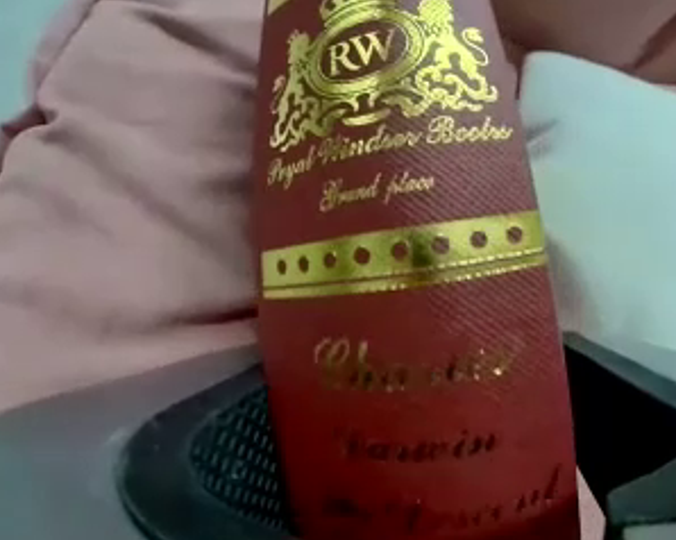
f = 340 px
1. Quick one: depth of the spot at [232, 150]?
The spot at [232, 150] sits about 156 mm away.
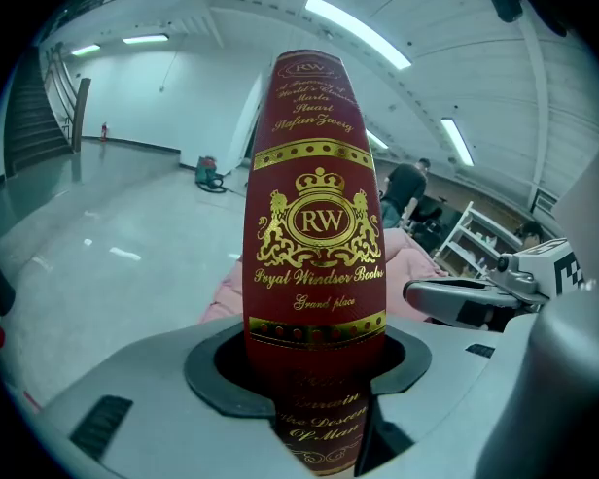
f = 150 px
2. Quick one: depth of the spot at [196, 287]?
The spot at [196, 287] sits about 860 mm away.
